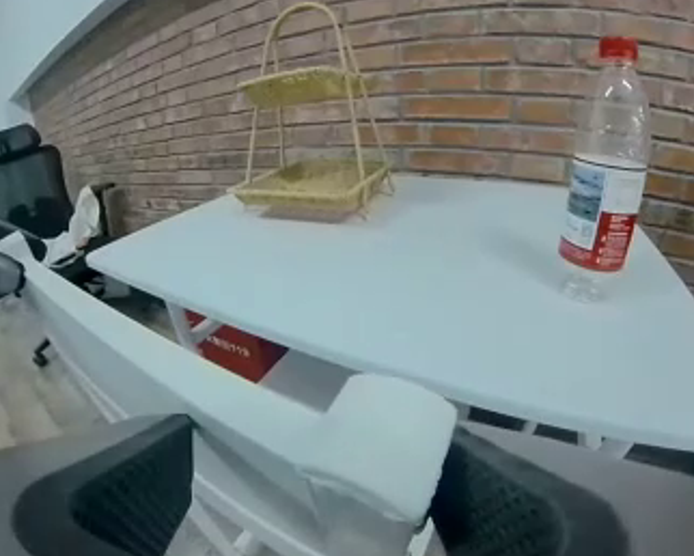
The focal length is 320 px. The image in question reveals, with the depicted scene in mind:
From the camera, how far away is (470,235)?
0.423m

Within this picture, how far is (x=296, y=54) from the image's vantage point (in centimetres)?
72.8

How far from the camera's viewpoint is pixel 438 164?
2.362 ft

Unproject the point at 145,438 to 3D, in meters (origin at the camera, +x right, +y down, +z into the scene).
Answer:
(-0.051, 0.042, 0.071)

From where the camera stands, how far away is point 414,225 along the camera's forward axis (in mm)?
466

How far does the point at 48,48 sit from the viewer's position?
967 millimetres

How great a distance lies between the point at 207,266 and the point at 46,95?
89.70 inches

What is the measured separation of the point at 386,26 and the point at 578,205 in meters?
0.621

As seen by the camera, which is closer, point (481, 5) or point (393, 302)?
point (393, 302)

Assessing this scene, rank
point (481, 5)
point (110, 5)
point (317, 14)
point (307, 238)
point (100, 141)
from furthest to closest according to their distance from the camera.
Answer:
point (100, 141) → point (110, 5) → point (317, 14) → point (481, 5) → point (307, 238)

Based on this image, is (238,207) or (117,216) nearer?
(238,207)

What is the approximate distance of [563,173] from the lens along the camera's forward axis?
0.610 meters

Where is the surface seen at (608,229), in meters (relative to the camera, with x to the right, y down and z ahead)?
(0.219, -0.038, 0.237)

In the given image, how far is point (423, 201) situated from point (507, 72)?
1.111 ft

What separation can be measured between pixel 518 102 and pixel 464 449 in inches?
28.39

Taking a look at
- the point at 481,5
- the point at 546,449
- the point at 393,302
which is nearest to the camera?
the point at 546,449

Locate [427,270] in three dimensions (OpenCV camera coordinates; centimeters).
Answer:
(8.7, -0.8, 35.0)

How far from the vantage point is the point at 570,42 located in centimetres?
48.6

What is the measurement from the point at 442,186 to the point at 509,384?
1.720 feet

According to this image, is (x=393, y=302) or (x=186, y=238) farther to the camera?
(x=186, y=238)

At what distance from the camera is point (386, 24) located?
2.013ft

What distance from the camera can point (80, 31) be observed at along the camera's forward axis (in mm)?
891

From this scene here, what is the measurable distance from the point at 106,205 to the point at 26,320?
1.018 meters
